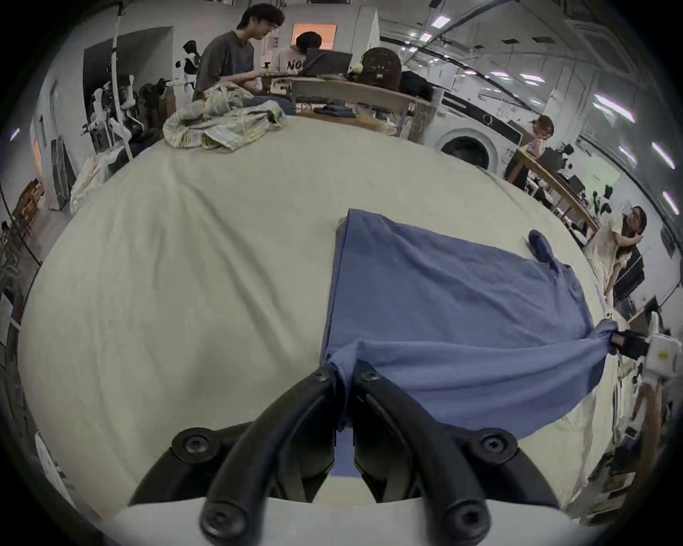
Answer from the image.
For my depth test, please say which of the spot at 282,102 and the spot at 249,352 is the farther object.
spot at 282,102

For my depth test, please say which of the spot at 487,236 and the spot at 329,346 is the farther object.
spot at 487,236

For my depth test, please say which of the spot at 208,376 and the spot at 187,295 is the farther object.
spot at 187,295

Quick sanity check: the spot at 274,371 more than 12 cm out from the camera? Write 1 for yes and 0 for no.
1

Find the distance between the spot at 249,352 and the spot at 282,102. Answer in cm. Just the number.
123.6

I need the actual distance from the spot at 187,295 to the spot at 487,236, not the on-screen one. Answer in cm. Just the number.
48.8

